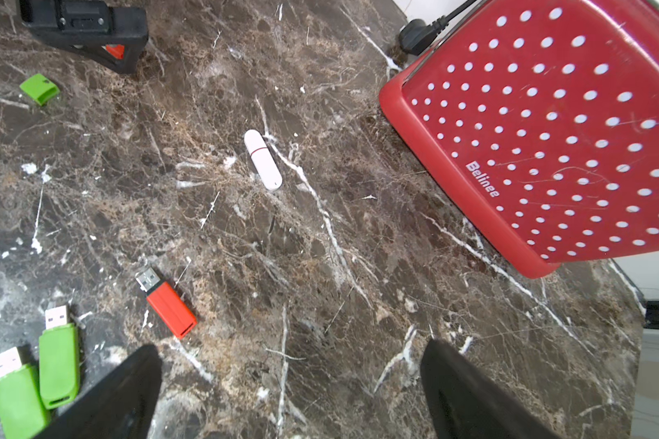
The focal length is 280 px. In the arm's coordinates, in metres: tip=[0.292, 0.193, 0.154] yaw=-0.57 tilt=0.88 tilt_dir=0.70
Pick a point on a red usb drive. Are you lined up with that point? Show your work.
Red usb drive: at (164, 301)
Spot straight below the gripper: (235, 331)
Offset right in the image ~ -0.055 m
Offset up in the image ~ 0.019 m
Image right, in the arm's axes = (cos(yaw), sin(yaw)) = (cos(-0.57), sin(-0.57)) = (0.842, -0.540)
Image up, in the arm's axes = (-sin(yaw), cos(yaw)) = (0.540, 0.842)
Move = offset right * image right + offset up * image up = -0.055 * (0.842, -0.540) + 0.019 * (0.540, 0.842) = (-0.036, 0.046) m
Goal = tip + move = (0.292, 0.193) + (-0.036, 0.046) = (0.256, 0.239) m
Distance to move = sqrt((-0.036)**2 + 0.046**2) = 0.058 m
Lined up (within 0.02 m)? 0.058 >= 0.02, so no
